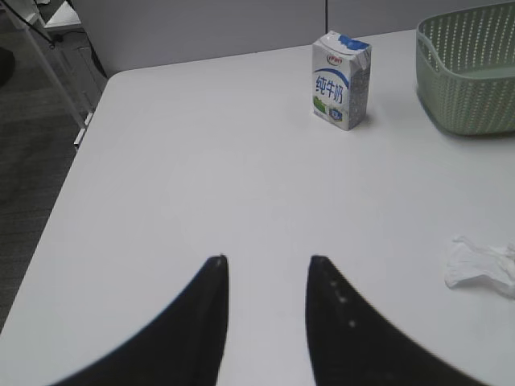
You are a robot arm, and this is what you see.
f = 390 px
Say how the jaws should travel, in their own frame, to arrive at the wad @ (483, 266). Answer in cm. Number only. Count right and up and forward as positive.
[+20.0, -13.0, +20.8]
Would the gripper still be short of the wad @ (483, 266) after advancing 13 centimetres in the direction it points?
Yes
